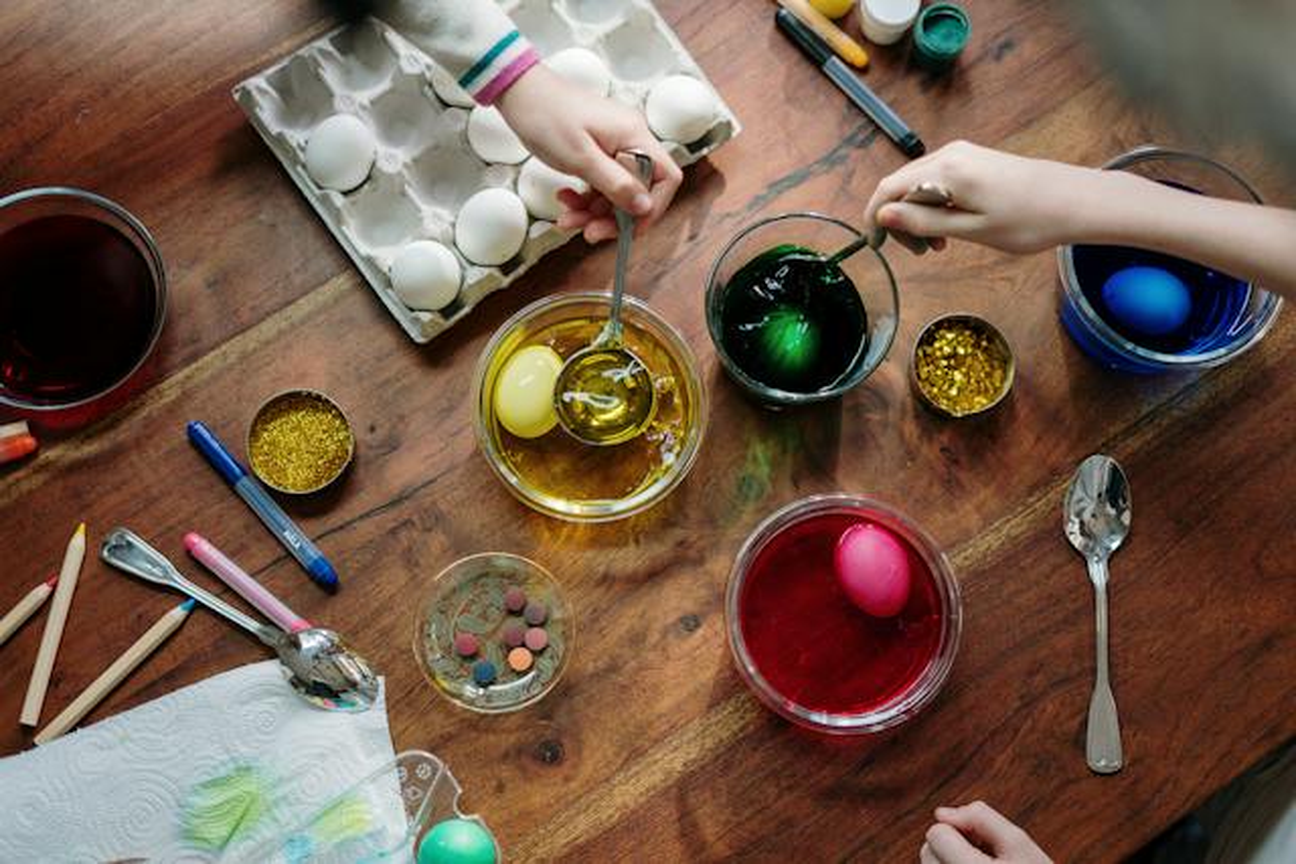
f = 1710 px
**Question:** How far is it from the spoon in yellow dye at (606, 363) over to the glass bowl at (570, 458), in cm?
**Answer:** 6.0 cm.

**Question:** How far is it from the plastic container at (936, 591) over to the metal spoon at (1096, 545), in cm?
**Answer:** 9.9 cm.

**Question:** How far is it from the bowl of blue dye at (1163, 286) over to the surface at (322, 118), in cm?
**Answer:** 50.3 cm.

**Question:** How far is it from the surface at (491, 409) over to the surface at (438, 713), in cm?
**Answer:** 17.8 cm.

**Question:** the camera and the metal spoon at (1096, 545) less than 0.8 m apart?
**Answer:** No.

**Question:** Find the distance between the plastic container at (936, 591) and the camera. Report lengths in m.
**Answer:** 0.991 m.

